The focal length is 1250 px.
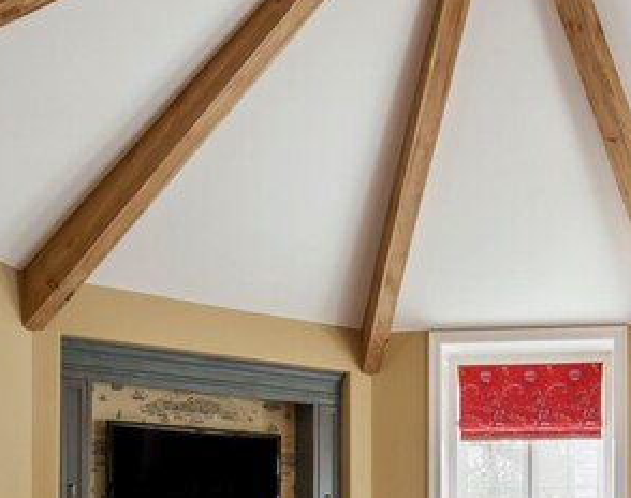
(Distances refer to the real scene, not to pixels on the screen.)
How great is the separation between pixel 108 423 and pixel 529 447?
2.81m

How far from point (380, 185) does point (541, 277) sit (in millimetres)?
1272

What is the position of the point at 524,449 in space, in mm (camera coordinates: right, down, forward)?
(1405, 1346, 8265)

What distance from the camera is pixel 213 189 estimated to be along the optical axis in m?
6.84

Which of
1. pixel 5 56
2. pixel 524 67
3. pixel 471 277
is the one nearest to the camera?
pixel 5 56

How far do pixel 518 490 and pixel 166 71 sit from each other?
3935mm

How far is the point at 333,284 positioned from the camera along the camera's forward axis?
7830 millimetres

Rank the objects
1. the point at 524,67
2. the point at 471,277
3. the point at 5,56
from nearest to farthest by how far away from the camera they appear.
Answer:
the point at 5,56 → the point at 524,67 → the point at 471,277

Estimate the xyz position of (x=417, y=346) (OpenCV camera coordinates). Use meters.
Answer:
(0.67, 0.65, 8.22)

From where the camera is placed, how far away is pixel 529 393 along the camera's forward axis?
27.0 ft

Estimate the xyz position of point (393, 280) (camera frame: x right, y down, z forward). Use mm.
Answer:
(476, 189, 7571)

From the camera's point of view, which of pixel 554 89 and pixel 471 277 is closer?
pixel 554 89

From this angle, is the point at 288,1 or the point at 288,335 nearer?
the point at 288,1

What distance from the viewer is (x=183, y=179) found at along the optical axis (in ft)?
22.0

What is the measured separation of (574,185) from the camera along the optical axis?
7044 mm

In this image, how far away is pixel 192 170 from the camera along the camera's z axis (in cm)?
668

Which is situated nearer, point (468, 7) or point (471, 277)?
point (468, 7)

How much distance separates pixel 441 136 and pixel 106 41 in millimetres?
2094

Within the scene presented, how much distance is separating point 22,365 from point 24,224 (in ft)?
2.60

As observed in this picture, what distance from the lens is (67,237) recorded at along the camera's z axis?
261 inches

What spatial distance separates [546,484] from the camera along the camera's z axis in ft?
26.9

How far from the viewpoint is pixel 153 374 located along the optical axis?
7.43 meters

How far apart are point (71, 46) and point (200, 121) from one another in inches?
30.5
